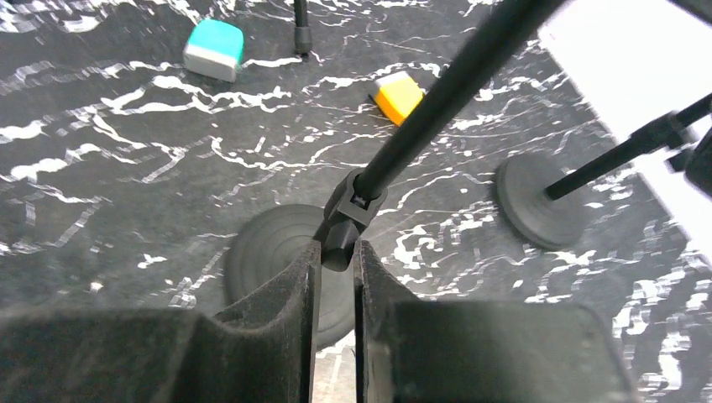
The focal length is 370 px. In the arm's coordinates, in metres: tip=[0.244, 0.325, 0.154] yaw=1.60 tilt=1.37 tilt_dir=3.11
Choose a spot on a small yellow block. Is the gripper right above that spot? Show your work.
Small yellow block: pixel (396, 94)
Going straight down, the gripper lands at: (337, 248)
Gap right in the image ≈ 0.088 m
Gap up in the image ≈ 0.216 m
Image right, in the arm's axes = (cos(yaw), sin(yaw)) = (cos(1.60), sin(1.60)) = (-0.029, 1.000)
Image up, in the arm's axes = (-sin(yaw), cos(yaw)) = (-1.000, -0.029)
Move = gap right * image right + gap up * image up = 0.088 * (-0.029, 1.000) + 0.216 * (-1.000, -0.029) = (-0.219, 0.082) m
Goal = tip + move = (0.244, 0.325) + (-0.219, 0.082) = (0.025, 0.407) m
Distance to move = sqrt((-0.219)^2 + 0.082^2) = 0.234 m
Lined up (within 0.02 m)? 0.234 >= 0.02, so no
